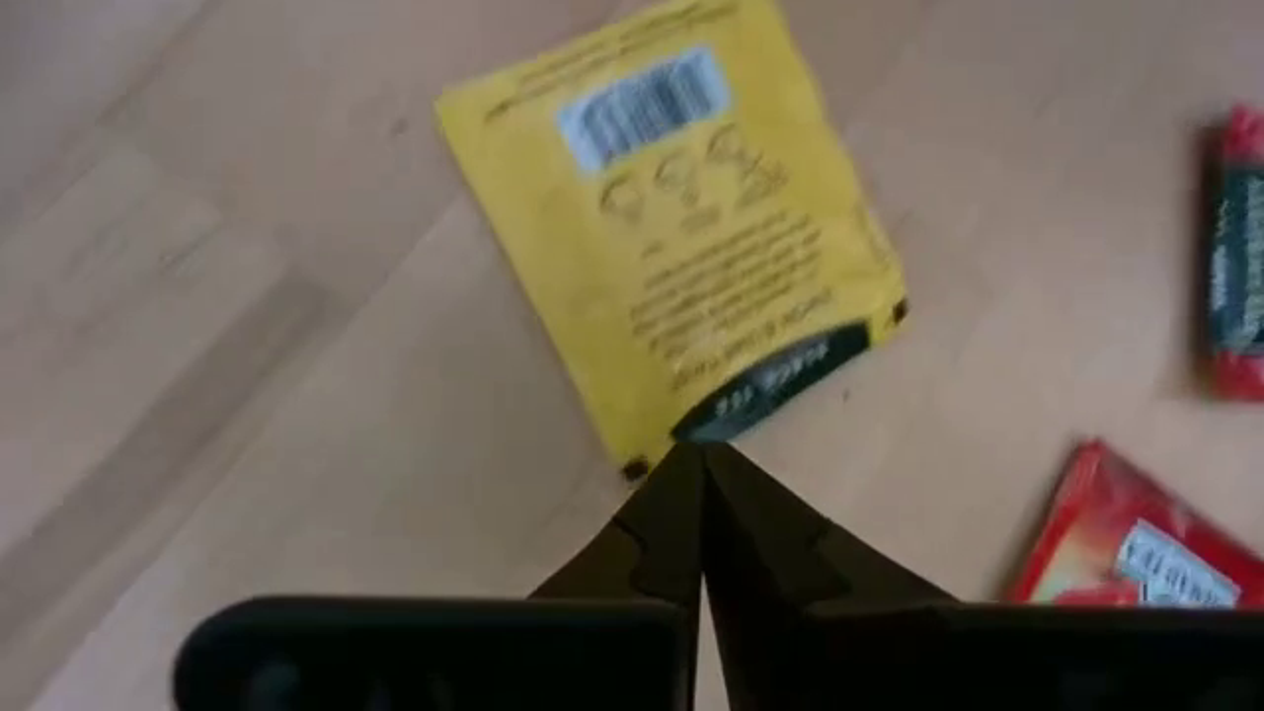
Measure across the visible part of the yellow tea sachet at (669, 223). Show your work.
Physical size ≈ 6.5 cm
Opposite edges: (528, 296), (837, 137)
Size in the image = √((837 - 528)² + (296 - 137)²) = 348 px
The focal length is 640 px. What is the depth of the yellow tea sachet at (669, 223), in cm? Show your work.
Depth = focal length × physical size / size in the image = 640 × 6.5 / 348 = 12.0 cm
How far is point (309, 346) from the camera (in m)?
0.10
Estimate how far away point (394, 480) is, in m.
0.11
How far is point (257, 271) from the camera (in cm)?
10.1
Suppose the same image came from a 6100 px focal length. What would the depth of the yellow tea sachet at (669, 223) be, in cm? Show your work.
Depth = focal length × physical size / size in the image = 6100 × 6.5 / 348 = 113.9 cm
